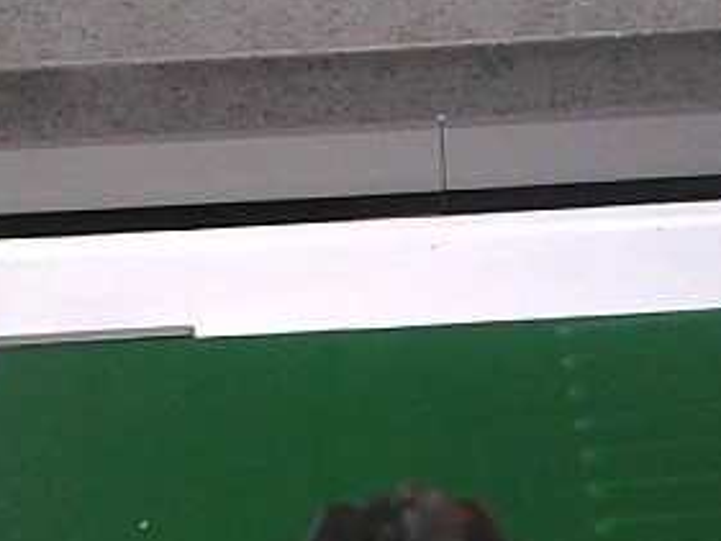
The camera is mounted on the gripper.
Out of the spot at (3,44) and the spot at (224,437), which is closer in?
the spot at (224,437)
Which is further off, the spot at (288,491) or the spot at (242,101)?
the spot at (242,101)
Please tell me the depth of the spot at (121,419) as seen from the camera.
427 mm
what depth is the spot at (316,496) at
393 mm
